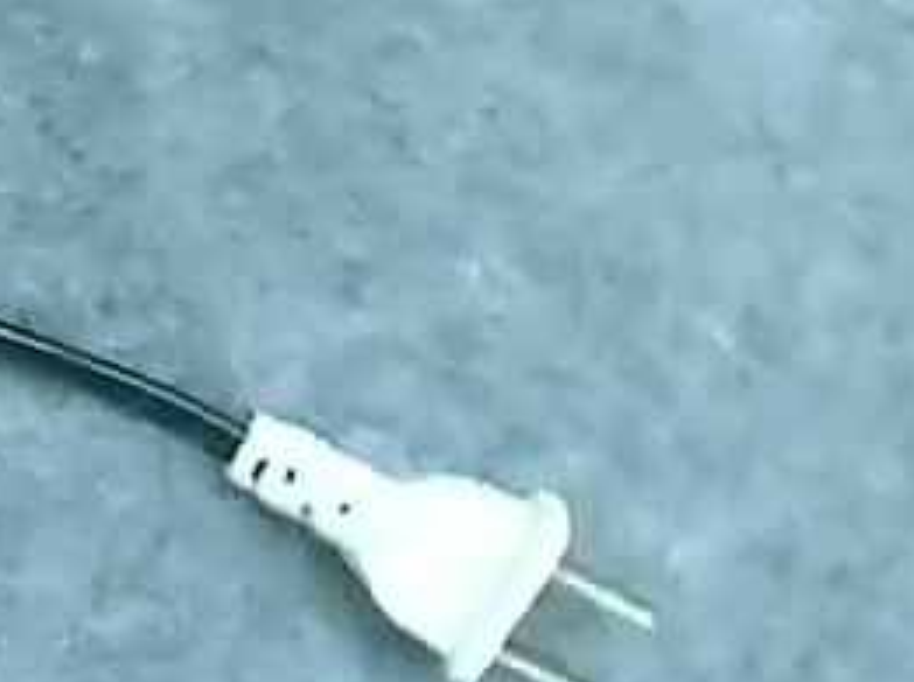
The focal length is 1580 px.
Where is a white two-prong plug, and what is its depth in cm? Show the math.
Position in the image: (449, 554)
Endpoints: (382, 606), (490, 487)
Apparent span = sqrt((490 - 382)**2 + (606 - 487)**2) = 161 px
True span ~ 1.9 cm
Depth = focal length * true span / apparent span = 1580 * 1.9 / 161 = 18.6 cm
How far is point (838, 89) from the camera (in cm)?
18.0
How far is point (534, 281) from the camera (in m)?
0.18
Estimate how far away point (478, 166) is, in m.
0.18
